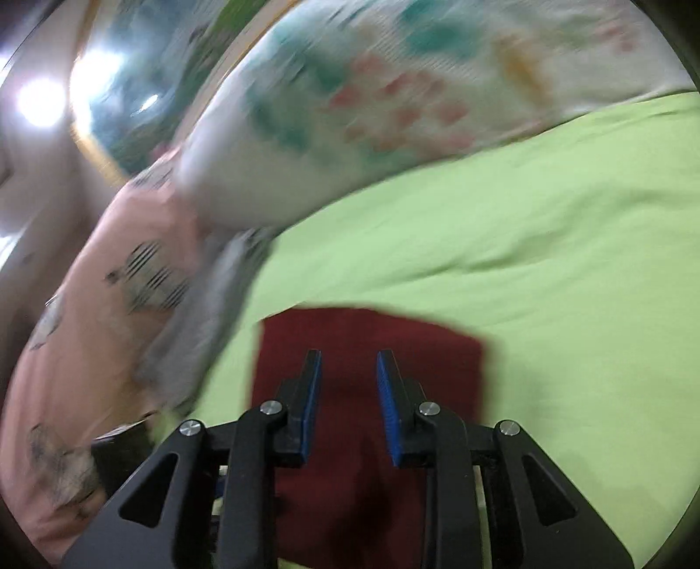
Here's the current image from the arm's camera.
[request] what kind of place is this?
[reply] it looks like a bed with a light green sheet, in a room with a bright light.
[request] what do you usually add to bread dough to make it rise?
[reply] yeast
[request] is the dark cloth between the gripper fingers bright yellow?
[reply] no, it's dark red.
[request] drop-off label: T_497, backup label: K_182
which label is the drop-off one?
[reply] T_497
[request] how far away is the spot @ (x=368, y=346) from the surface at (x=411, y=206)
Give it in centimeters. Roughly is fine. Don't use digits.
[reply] Twenty-five centimetres
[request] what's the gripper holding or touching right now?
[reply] nothing clearly gripped, it's open over a cloth
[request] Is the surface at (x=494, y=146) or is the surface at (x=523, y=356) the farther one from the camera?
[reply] The surface at (x=494, y=146)
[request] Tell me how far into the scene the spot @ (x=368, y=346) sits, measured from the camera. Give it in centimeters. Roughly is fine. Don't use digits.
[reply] Twenty-four centimetres
